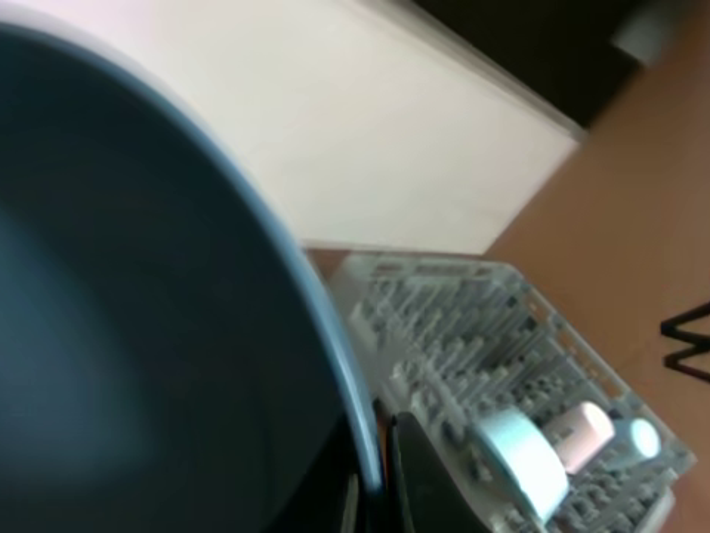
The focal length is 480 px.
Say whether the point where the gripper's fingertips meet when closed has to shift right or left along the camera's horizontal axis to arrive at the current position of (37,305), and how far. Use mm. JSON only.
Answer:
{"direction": "left", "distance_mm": 81}

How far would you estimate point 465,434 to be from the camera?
499 mm

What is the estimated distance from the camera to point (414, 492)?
0.207 ft

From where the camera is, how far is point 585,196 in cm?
105.0

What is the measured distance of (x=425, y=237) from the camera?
1.003 metres

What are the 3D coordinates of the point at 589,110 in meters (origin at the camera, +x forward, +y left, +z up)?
(1.018, -0.512, 0.341)

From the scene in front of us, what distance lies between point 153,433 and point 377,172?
68.6cm

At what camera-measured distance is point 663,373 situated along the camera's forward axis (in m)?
0.936

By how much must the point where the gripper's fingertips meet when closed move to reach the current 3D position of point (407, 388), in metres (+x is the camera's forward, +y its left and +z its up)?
(0.459, -0.057, -0.107)

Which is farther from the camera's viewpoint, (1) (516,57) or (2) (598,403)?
(2) (598,403)

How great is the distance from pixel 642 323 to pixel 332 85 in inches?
31.55

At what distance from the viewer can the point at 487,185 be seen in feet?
3.254

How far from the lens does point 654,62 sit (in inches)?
38.00

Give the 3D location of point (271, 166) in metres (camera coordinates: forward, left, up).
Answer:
(0.644, 0.110, 0.132)

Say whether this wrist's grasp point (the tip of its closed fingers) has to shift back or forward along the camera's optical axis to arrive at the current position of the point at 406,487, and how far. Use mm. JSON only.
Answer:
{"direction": "back", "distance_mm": 30}

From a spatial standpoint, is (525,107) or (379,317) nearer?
(379,317)

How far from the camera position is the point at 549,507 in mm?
454

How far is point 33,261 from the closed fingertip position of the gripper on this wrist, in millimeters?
91

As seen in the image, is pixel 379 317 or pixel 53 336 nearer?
pixel 53 336

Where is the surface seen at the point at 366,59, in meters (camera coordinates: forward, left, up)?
(0.604, -0.015, 0.260)

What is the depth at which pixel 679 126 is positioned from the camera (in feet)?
3.040

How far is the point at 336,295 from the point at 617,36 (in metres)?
0.770

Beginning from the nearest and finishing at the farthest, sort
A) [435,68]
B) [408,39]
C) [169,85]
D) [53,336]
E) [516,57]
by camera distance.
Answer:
[53,336], [169,85], [408,39], [435,68], [516,57]

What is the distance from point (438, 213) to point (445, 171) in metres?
0.116

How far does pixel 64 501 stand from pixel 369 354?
0.482m

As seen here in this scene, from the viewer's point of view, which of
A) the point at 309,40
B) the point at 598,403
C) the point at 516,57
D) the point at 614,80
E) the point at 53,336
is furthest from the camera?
the point at 614,80

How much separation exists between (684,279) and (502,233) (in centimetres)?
40.8
